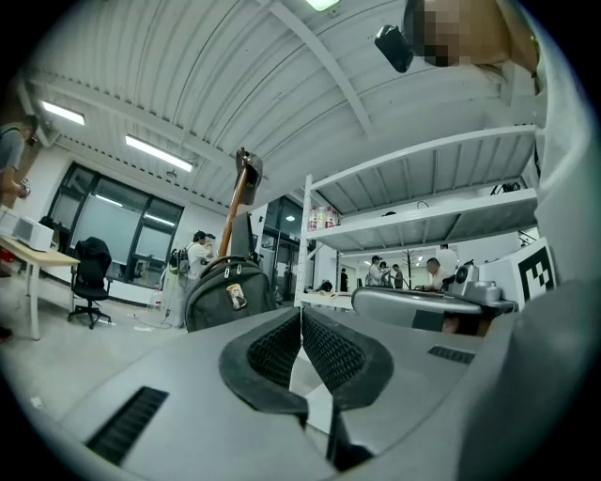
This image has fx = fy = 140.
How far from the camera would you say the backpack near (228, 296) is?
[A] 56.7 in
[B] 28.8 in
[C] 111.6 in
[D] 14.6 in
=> [D] 14.6 in
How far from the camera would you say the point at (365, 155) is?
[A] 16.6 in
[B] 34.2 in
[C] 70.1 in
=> [C] 70.1 in
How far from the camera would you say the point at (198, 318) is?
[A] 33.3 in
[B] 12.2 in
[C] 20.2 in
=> [B] 12.2 in
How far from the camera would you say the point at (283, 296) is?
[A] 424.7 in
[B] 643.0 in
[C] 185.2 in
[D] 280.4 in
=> [C] 185.2 in
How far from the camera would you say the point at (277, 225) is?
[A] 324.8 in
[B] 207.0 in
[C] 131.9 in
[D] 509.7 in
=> [B] 207.0 in
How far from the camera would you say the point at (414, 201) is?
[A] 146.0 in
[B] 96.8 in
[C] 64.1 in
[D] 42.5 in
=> [D] 42.5 in
